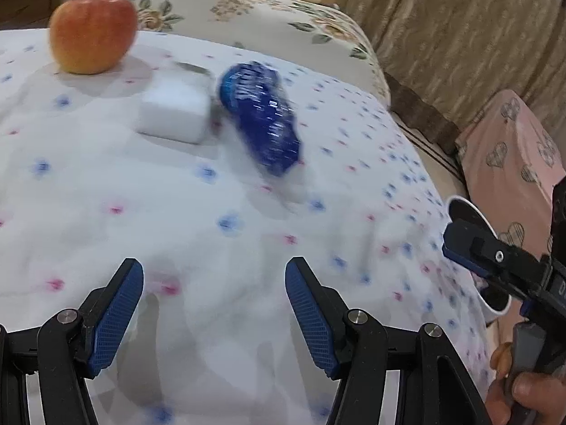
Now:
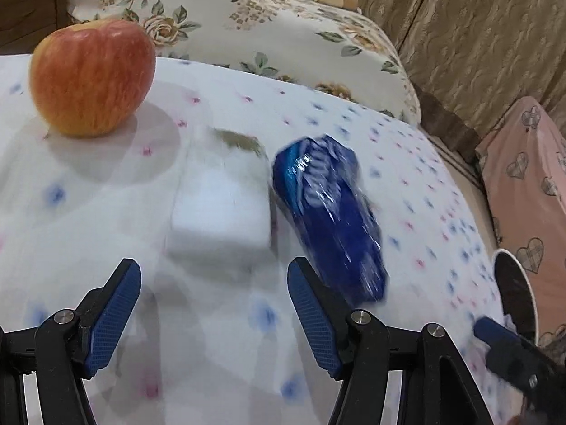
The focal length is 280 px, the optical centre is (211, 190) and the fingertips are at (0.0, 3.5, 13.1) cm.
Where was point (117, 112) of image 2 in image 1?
[110, 51]
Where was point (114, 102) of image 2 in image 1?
[109, 43]
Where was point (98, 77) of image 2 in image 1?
[99, 25]
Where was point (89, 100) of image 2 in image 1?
[92, 41]
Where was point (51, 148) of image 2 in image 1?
[60, 79]
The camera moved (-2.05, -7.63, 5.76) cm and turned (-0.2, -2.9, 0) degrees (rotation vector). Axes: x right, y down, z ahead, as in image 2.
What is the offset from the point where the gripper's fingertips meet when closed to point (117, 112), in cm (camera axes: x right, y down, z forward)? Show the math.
In image 1: (110, 51)
Lens distortion: too large to triangulate
Depth ~ 16.4 cm
Right of the camera ~ -5.9 cm
Down from the camera ~ -4.9 cm
Offset = (right, down, depth) - fingertips = (-5.9, -4.9, 16.4) - (0.0, 3.5, 13.1) = (-5.9, -8.4, 3.3) cm
Between the fingers? no
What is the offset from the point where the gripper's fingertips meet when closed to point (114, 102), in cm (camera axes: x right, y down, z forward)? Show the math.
In image 1: (109, 43)
Lens distortion: too large to triangulate
Depth ~ 15.6 cm
Right of the camera ~ -5.8 cm
Down from the camera ~ -5.3 cm
Offset = (right, down, depth) - fingertips = (-5.8, -5.3, 15.6) - (0.0, 3.5, 13.1) = (-5.8, -8.8, 2.5) cm
Between the fingers? no
